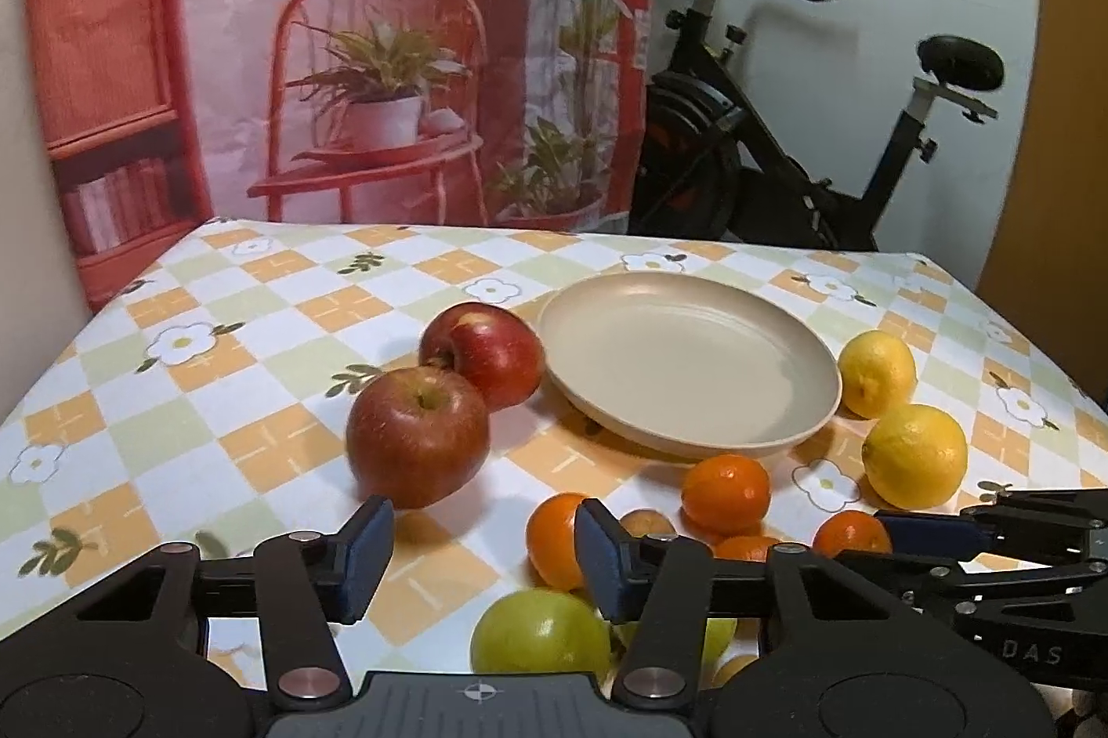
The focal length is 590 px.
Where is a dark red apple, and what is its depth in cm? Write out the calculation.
Pixel: (416, 431)
Opposite edges: (345, 442), (488, 432)
Size in pixels = √((488 - 345)² + (442 - 432)²) = 143 px
Physical size ≈ 6.3 cm
Depth = focal length × physical size / size in pixels = 590 × 6.3 / 143 = 26.0 cm
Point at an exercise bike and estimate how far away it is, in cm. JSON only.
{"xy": [695, 190], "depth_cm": 138.1}
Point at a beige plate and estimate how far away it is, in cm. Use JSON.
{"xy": [690, 367], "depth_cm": 36.7}
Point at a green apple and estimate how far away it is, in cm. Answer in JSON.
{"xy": [534, 629], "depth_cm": 17.1}
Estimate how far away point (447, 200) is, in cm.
107.5
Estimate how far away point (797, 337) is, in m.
0.370
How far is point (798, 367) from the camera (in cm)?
36.0
